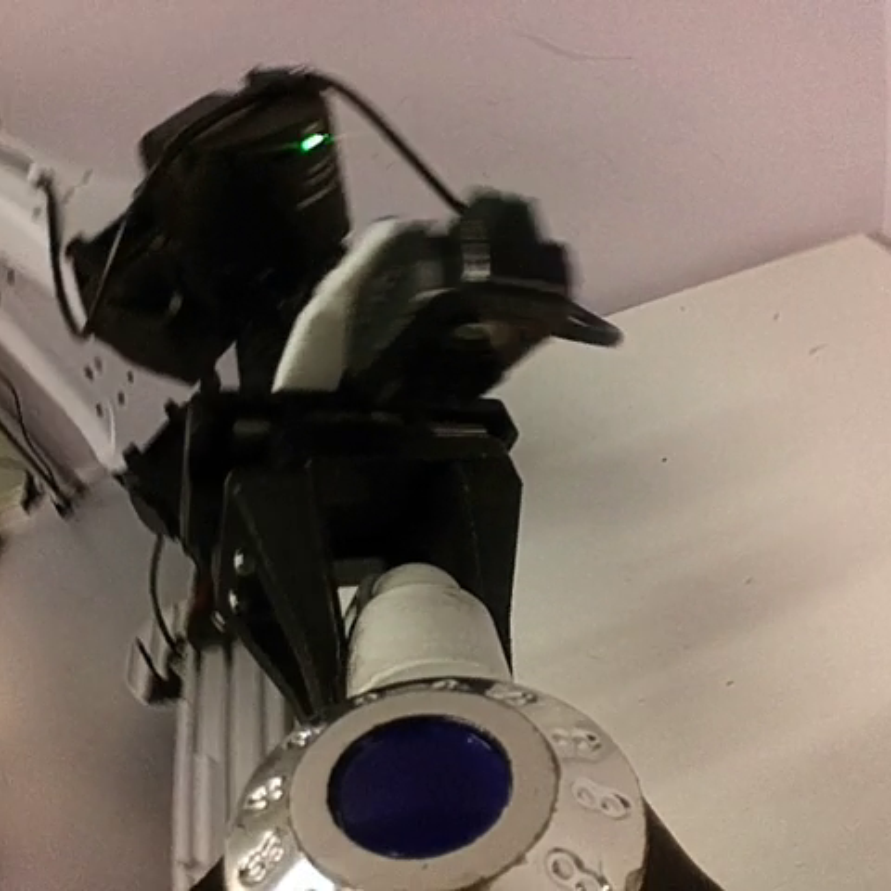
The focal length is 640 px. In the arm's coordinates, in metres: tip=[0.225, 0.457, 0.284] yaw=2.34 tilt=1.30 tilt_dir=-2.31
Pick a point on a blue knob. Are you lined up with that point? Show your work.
Blue knob: at (405, 761)
Spot straight below the gripper: (461, 766)
Gap right in the picture ≈ -0.002 m
Gap up in the picture ≈ -0.008 m
Picture right, in the arm's axes = (cos(yaw), sin(yaw)) = (cos(2.34), sin(2.34)) = (-0.696, 0.718)
Picture up, in the arm's axes = (-sin(yaw), cos(yaw)) = (-0.718, -0.696)
Move = gap right × picture right + gap up × picture up = -0.002 × (-0.696, 0.718) + (-0.008) × (-0.718, -0.696) = (0.007, 0.004) m
Target = tip + move = (0.225, 0.457) + (0.007, 0.004) = (0.232, 0.461) m
Distance to move = √(0.007² + 0.004²) = 0.008 m
Lined up (within 0.02 m)? 0.008 < 0.02, so yes
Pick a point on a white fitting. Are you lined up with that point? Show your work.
White fitting: at (420, 630)
Spot straight below the gripper: (461, 766)
Gap right in the picture ≈ -0.010 m
Gap up in the picture ≈ 0.033 m
Picture right, in the arm's axes = (cos(yaw), sin(yaw)) = (cos(2.34), sin(2.34)) = (-0.696, 0.718)
Picture up, in the arm's axes = (-sin(yaw), cos(yaw)) = (-0.718, -0.696)
Move = gap right × picture right + gap up × picture up = -0.010 × (-0.696, 0.718) + 0.033 × (-0.718, -0.696) = (-0.017, -0.030) m
Target = tip + move = (0.225, 0.457) + (-0.017, -0.030) = (0.208, 0.427) m
Distance to move = √((-0.017)² + (-0.030)²) = 0.034 m
Lined up (within 0.02 m)? 0.034 ≥ 0.02, so no
